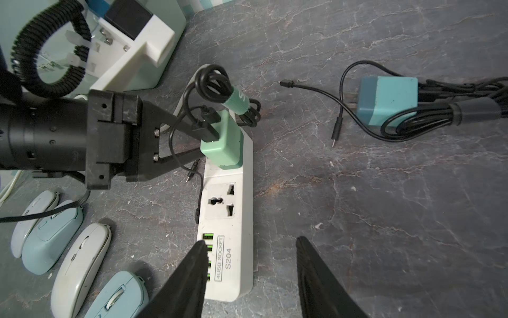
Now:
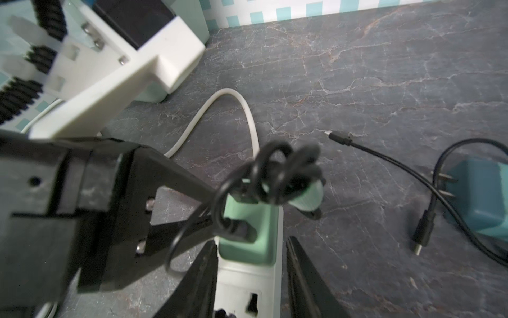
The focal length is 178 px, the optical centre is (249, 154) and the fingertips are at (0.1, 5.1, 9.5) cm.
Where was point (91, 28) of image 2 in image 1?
[105, 30]
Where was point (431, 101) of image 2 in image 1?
[355, 44]
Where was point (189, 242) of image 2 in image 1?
[187, 160]
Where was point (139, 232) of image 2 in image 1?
[153, 148]
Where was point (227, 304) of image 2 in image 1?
[216, 194]
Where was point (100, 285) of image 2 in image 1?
[137, 176]
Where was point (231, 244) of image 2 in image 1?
[209, 151]
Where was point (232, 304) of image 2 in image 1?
[219, 193]
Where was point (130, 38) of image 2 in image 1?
[128, 33]
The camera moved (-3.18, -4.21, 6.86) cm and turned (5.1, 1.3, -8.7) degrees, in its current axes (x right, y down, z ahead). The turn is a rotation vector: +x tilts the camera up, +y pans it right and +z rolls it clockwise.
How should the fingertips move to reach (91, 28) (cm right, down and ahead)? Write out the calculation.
Same point in image 1: (105, 30)
Lens distortion: small, but non-square pixels can throw off triangulation
Estimated depth ≈ 8.9 cm
Right of the camera ≈ -7.9 cm
Down from the camera ≈ -5.9 cm
Offset = (right, down, depth) - fingertips = (-7.9, -5.9, 8.9) - (0.1, 5.1, 9.5) = (-8.0, -11.0, -0.6) cm
Would closing now pinch that exact spot? no
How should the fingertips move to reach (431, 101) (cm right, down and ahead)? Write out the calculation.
Same point in image 1: (355, 44)
Lens distortion: small
Without the rotation = (355, 44) rotated by (-5.1, -1.3, 8.7) degrees = (358, 82)
Parallax in x = 358 - 431 = -73 px
Pixels from centre = 358 - 249 = 109 px
Depth = (focal length * move right - pixels from centre * move ahead) / parallax = (178 * (-3.18) - 109 * 6.86) / (-73) = (-566.04 - 747.74) / (-73) = -1313.78 / (-73) = 18.0 cm
Right of the camera ≈ 18.5 cm
Down from the camera ≈ -4.9 cm
Offset = (right, down, depth) - fingertips = (18.5, -4.9, 18.0) - (0.1, 5.1, 9.5) = (18.4, -10.0, 8.5) cm
Would closing now pinch that exact spot? no
